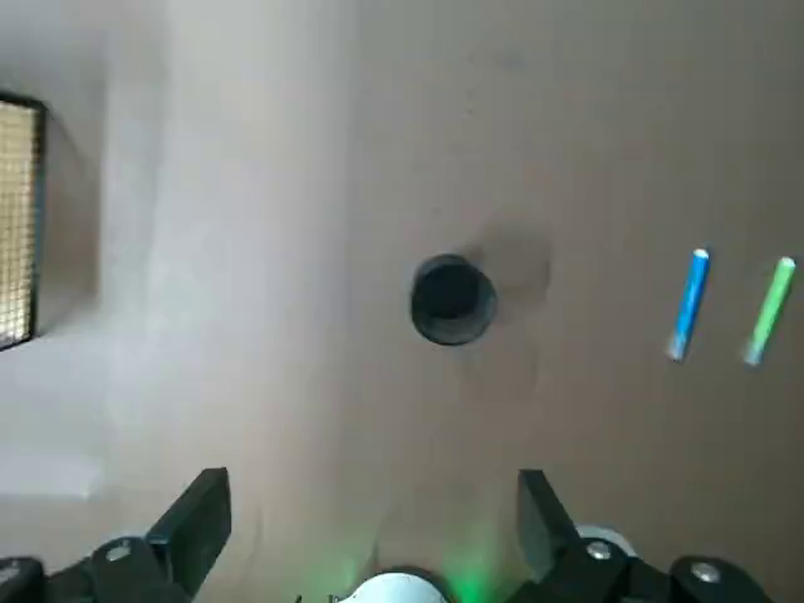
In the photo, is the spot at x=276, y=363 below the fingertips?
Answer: no
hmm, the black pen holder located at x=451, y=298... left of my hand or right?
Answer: right
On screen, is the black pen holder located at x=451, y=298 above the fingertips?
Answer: yes
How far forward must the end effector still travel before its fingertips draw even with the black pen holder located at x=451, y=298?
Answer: 0.439 metres
